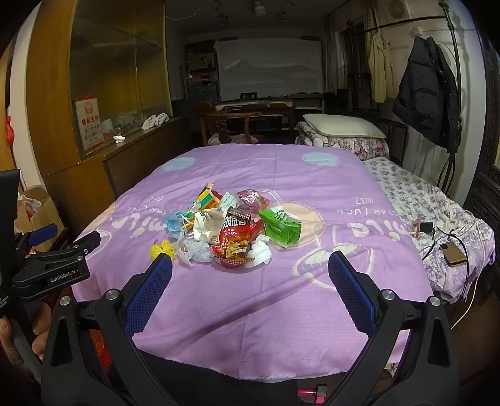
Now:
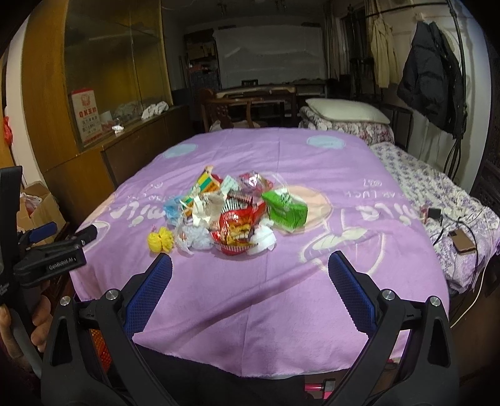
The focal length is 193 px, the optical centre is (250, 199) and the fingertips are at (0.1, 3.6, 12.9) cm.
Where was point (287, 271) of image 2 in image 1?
[282, 283]
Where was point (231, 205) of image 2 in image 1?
[230, 222]
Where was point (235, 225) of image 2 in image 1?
[234, 241]
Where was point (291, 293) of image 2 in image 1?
[284, 304]
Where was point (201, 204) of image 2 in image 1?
[202, 219]
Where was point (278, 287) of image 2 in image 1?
[273, 297]
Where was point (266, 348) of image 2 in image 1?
[261, 353]
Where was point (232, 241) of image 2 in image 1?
[231, 255]
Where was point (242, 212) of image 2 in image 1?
[241, 228]
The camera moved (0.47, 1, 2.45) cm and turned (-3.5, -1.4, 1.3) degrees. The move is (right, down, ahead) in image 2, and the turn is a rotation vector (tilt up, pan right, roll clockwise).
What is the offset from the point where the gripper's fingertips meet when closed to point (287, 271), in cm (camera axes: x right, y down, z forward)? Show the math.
In image 1: (282, 283)
Lens distortion: small
With the camera's turn undone = (282, 283) rotated by (3.5, 1.4, -1.3) degrees = (288, 269)
Parallax in y = 269 - 271 = -2 px, too small to triangulate
Depth by eye ≈ 26.4 cm
Right of the camera ≈ 5.4 cm
Down from the camera ≈ 10.5 cm
Offset = (right, down, depth) - fingertips = (5.4, 10.5, 26.4) - (0.1, 3.6, 12.9) = (5.3, 6.9, 13.5) cm
Is that point where the fingertips would close? no
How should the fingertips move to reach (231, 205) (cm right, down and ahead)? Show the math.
In image 1: (230, 222)
Lens distortion: small
With the camera's turn undone = (230, 222) rotated by (3.5, 1.4, -1.3) degrees = (235, 210)
Parallax in y = 210 - 205 = 5 px, too small to triangulate
Depth by eye ≈ 31.1 cm
Right of the camera = (x - centre x) · depth / focal length = (231 - 250) · 31.1 / 193 = -3.1 cm
Down from the camera = (y - centre y) · depth / focal length = (205 - 199) · 31.1 / 193 = 1.0 cm
Offset = (right, down, depth) - fingertips = (-3.1, 1.0, 31.1) - (0.1, 3.6, 12.9) = (-3.2, -2.6, 18.2) cm
Is that point where the fingertips would close? no
